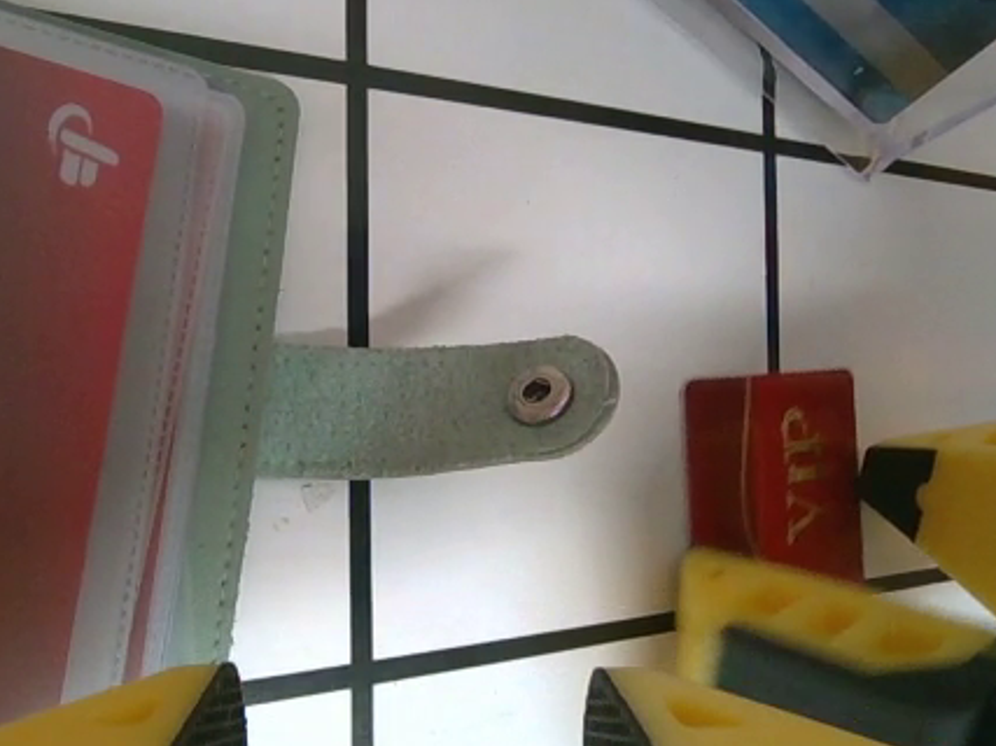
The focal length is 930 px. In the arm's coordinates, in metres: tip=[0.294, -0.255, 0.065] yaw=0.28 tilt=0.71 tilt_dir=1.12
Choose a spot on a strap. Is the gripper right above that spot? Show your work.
Strap: at (351, 413)
Spot straight below the gripper: (237, 614)
Offset right in the picture ≈ 0.018 m
Offset up in the picture ≈ 0.030 m
Picture right, in the arm's axes = (cos(yaw), sin(yaw)) = (cos(0.28), sin(0.28)) = (0.961, 0.276)
Picture up, in the arm's axes = (-sin(yaw), cos(yaw)) = (-0.276, 0.961)
Move = offset right × picture right + offset up × picture up = 0.018 × (0.961, 0.276) + 0.030 × (-0.276, 0.961) = (0.009, 0.034) m
Target = tip + move = (0.294, -0.255) + (0.009, 0.034) = (0.303, -0.221) m
Distance to move = √(0.009² + 0.034²) = 0.035 m
Lined up (within 0.02 m)? 0.035 ≥ 0.02, so no
